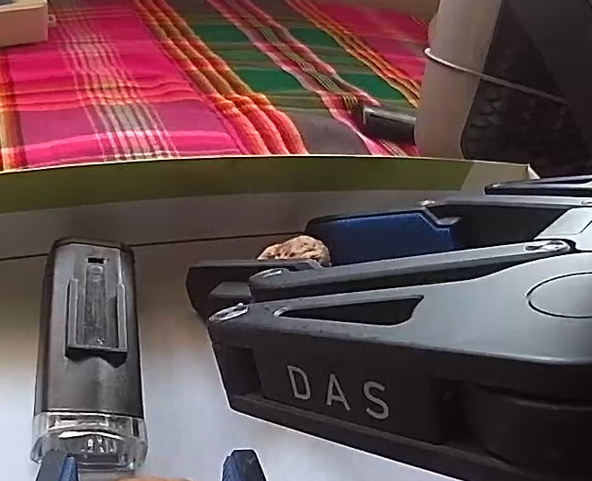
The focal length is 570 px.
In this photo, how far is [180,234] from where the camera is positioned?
0.615 feet

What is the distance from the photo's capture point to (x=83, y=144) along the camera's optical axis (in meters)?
0.23

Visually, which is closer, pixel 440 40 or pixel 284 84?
pixel 440 40

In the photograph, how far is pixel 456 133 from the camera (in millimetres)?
256

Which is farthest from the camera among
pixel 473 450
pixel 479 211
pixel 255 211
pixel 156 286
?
pixel 255 211

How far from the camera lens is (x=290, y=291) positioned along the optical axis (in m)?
0.11

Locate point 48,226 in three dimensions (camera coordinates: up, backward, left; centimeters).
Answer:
(0.6, -16.3, 7.6)

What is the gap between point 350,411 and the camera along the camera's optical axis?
79mm

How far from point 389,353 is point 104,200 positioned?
0.397ft

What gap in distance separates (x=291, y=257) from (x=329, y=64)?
0.788 ft

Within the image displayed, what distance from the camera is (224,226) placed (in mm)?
193

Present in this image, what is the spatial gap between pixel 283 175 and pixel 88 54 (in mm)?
181

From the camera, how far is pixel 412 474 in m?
0.15

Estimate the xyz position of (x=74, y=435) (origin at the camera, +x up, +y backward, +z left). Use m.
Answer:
(-0.042, -0.110, 0.047)

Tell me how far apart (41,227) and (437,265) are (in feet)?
0.40

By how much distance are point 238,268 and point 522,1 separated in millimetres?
103

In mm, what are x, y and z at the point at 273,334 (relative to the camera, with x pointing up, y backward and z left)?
(-14, -87, 3)

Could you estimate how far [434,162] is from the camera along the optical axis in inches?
8.49

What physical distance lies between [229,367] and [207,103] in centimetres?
21.2

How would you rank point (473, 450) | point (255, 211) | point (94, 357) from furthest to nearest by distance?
point (255, 211), point (94, 357), point (473, 450)

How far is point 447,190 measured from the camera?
22.8cm

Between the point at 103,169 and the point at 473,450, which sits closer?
the point at 473,450

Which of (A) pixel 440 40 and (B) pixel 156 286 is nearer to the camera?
(B) pixel 156 286
